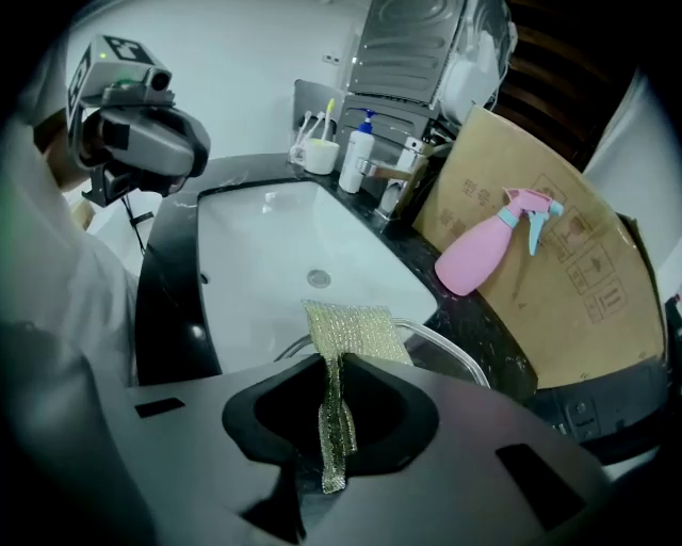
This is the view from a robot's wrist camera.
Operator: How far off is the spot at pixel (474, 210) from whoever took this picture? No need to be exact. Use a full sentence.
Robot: Along the camera's viewing axis, the spot at pixel (474, 210) is 0.22 m out.
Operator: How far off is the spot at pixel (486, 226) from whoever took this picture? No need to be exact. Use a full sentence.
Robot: Along the camera's viewing axis, the spot at pixel (486, 226) is 0.19 m out.
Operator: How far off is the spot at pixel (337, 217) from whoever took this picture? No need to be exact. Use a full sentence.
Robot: Along the camera's viewing axis, the spot at pixel (337, 217) is 0.36 m out.
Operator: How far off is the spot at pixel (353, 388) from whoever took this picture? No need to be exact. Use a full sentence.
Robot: Along the camera's viewing axis, the spot at pixel (353, 388) is 0.10 m out.
